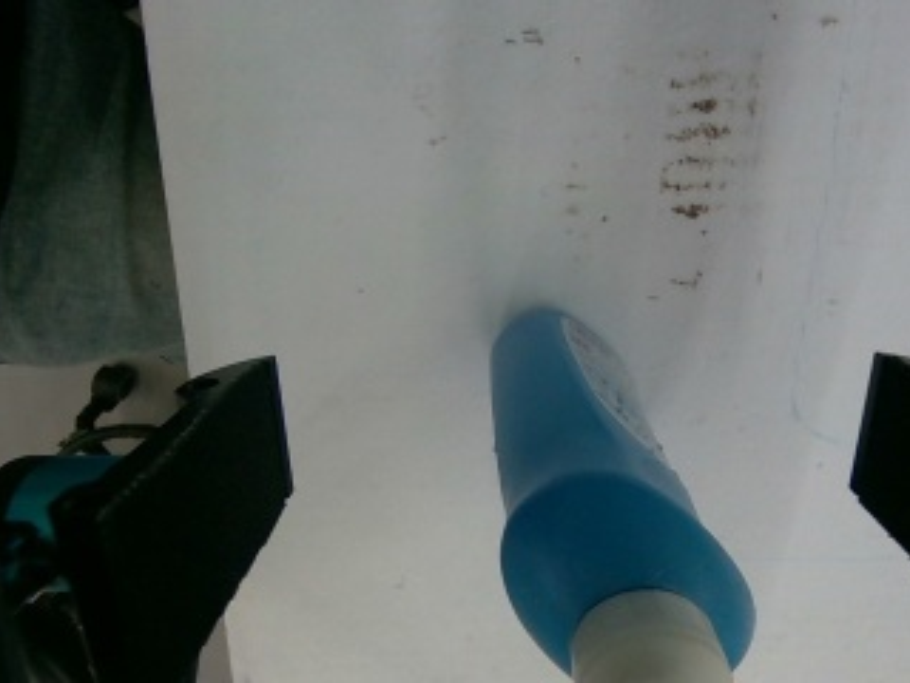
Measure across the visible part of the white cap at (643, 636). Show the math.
True span: about 2.8 cm
Edges: (575, 636), (715, 636)
Apparent span = 715 - 575 = 140 px
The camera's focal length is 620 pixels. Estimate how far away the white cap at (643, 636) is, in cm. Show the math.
Distance = focal length * true span / apparent span = 620 * 2.8 / 140 = 12.4 cm
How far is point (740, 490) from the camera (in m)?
0.325
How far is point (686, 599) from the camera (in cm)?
13.1
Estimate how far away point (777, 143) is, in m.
0.275
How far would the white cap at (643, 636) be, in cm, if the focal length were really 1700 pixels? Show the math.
Distance = focal length * true span / apparent span = 1700 * 2.8 / 140 = 34.0 cm
